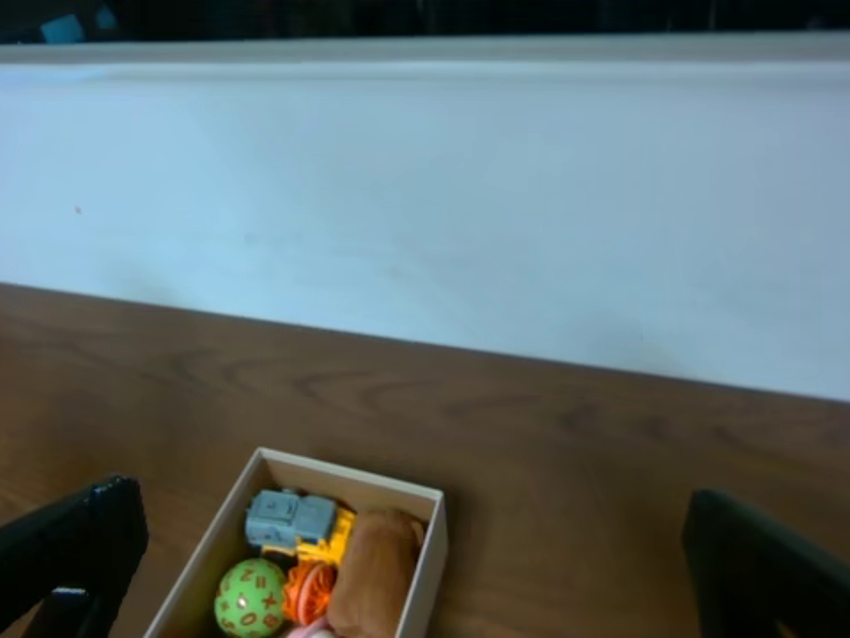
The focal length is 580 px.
Query: How far does the TCP still need to travel forward to reach the level of the brown plush toy? (Unit: cm) Answer in JSON.
Result: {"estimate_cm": 29.0}
Query: How far must the arm move sideways so the gripper is aligned with the brown plush toy? (Unit: cm) Answer in JSON. Count right as positive.
Result: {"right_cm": -2.2}
Query: Where is the brown plush toy vertically relative to where my hand is pointing, in the wrist camera image? (Unit: cm) Answer in JSON. Use signs: + is down.
Result: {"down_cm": 30.5}
